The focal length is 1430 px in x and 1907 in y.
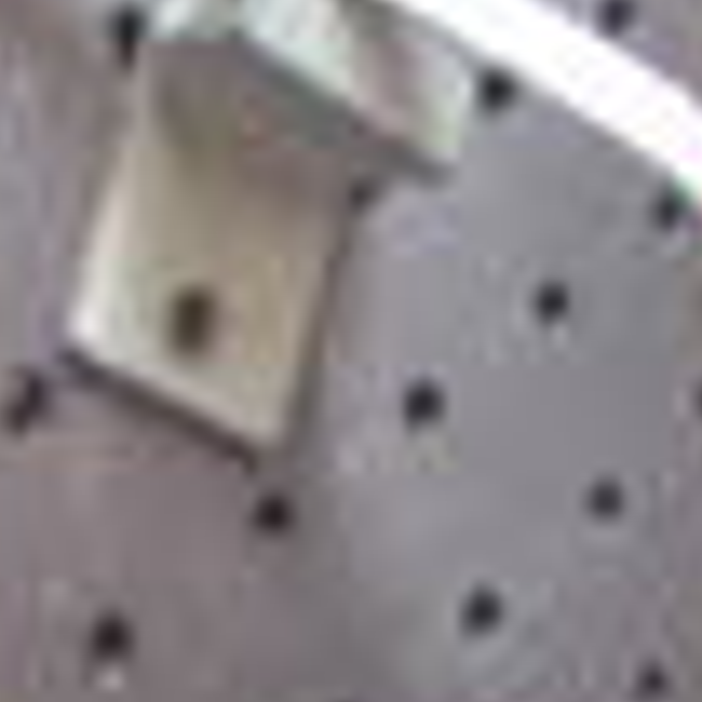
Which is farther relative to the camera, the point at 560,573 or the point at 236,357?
the point at 560,573

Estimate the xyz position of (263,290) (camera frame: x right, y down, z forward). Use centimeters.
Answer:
(-1.1, -0.6, 17.6)

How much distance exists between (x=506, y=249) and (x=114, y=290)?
60 mm

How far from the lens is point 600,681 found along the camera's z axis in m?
0.21

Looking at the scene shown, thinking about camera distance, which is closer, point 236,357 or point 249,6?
point 249,6

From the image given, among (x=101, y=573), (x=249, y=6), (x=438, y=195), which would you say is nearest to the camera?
(x=249, y=6)

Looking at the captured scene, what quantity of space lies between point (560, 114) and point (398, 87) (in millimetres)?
54

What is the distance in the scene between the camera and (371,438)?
0.19 metres

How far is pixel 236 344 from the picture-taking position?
0.17 meters

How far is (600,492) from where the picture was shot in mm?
217

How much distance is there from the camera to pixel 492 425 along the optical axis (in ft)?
0.66

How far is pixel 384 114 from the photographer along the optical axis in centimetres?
15.5

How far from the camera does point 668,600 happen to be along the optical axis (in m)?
0.22

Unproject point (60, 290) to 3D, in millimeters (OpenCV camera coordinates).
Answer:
(-34, -5, 167)

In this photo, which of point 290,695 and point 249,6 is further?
point 290,695

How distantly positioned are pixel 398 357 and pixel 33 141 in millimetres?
55

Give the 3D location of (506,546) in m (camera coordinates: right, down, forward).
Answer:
(0.022, 0.021, 0.202)

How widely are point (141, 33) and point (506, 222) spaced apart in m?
0.06

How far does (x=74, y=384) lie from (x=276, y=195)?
0.101 feet

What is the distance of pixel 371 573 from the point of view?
19.0 cm

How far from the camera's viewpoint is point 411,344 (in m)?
0.19

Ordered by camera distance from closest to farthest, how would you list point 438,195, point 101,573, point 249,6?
1. point 249,6
2. point 101,573
3. point 438,195
